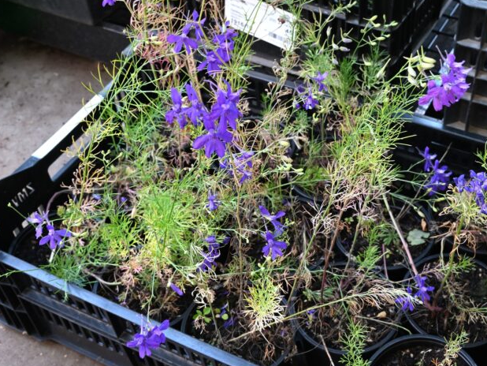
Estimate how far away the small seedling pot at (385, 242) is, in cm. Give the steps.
Endpoints: (335, 243), (432, 243)
True size ≈ 11.8 cm
Size in the image = 432 − 335 = 97 px
Focal length ≈ 720 px
Depth = focal length × true size ÷ size in the image = 720 × 11.8 ÷ 97 = 87.6 cm
